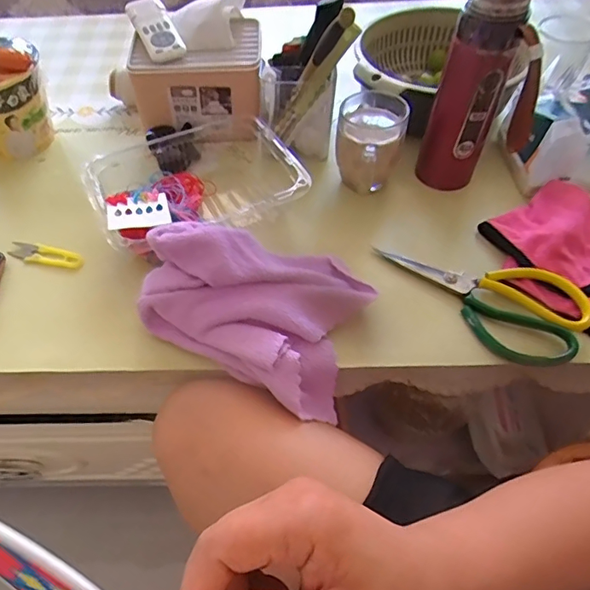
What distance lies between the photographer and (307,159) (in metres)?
0.661

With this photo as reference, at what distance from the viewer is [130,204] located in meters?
0.533

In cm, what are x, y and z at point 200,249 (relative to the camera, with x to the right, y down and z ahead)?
(-8.7, -4.1, 44.9)

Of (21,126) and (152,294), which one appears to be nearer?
(152,294)

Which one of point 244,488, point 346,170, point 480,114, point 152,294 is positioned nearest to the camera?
point 244,488

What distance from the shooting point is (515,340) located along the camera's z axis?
506 mm

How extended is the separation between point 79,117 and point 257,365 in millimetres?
517

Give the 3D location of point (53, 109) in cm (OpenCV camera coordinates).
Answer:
(-36.4, -27.7, 74.0)

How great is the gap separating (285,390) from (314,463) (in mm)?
69

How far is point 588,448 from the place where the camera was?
66.9 centimetres

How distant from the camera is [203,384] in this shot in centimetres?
44.7

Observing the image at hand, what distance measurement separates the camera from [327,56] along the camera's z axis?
0.558 m

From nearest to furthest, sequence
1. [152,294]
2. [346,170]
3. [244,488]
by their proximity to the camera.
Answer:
[244,488] < [152,294] < [346,170]

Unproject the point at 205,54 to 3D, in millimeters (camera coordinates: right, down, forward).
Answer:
(-114, -298, 640)

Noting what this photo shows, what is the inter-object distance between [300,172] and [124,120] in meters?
0.325

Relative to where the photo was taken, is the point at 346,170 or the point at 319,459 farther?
the point at 346,170

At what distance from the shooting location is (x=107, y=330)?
49.9 centimetres

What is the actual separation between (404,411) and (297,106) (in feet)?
1.405

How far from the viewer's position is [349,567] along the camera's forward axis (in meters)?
0.190

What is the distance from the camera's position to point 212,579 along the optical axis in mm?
189

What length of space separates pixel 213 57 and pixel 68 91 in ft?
0.909

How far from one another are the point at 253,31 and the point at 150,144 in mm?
196

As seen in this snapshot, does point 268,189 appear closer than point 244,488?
No
